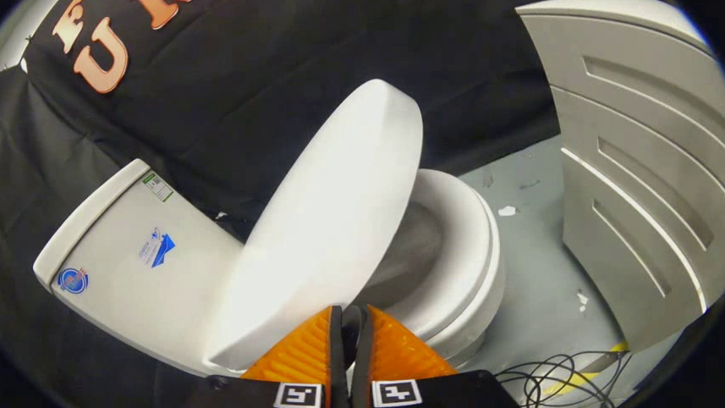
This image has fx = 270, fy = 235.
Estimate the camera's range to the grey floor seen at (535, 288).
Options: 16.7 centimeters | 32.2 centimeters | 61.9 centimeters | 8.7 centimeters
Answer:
61.9 centimeters
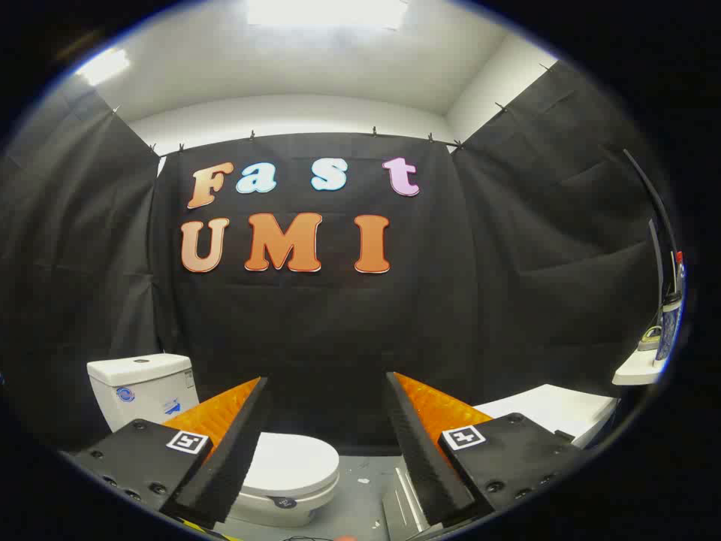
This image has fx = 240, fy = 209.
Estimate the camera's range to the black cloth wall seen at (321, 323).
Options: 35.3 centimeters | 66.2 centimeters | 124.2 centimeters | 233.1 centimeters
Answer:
124.2 centimeters
